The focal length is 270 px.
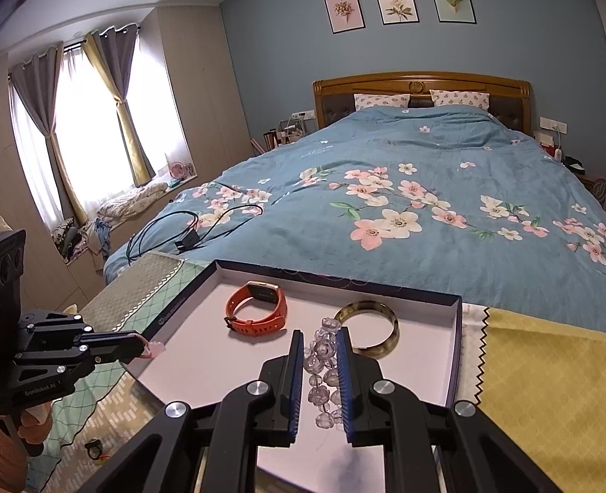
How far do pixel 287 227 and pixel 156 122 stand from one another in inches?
97.16

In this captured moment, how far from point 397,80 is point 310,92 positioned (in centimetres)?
84.1

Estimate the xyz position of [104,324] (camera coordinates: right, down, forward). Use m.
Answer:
(-0.319, 0.113, 0.322)

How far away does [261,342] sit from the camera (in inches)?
9.79

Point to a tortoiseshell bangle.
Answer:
(371,328)

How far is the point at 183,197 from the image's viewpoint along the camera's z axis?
3.578 feet

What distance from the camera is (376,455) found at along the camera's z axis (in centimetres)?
13.6

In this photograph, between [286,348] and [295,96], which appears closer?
[286,348]

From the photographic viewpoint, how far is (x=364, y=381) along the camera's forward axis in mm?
81

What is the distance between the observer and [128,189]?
7.025 ft

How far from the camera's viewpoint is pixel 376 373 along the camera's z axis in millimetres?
84

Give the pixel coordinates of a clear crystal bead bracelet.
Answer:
[323,371]

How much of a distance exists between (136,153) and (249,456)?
8.914ft

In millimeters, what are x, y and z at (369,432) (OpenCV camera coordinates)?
(18, 52, 60)

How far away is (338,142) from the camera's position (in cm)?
134.6

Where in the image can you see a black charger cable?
(191,233)

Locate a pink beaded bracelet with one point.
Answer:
(154,348)

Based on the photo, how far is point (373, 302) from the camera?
0.249 m

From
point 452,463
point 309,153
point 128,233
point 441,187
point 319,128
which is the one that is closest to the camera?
point 452,463

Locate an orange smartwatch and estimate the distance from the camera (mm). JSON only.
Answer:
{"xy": [256, 308], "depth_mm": 291}

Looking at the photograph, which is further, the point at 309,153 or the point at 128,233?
the point at 128,233

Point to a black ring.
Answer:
[94,447]

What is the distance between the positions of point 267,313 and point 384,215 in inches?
13.81
